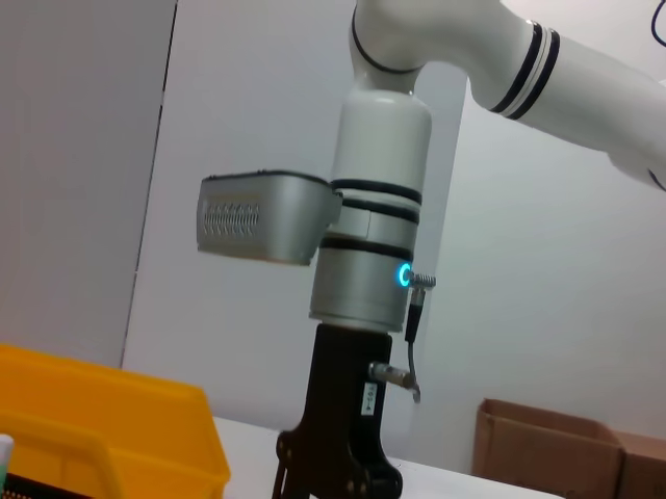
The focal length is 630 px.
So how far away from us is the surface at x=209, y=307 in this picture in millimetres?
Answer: It's 856 mm away.
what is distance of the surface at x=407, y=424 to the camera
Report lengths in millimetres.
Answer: Looks like 812 mm.
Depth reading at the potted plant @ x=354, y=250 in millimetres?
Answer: I can't see the potted plant here.
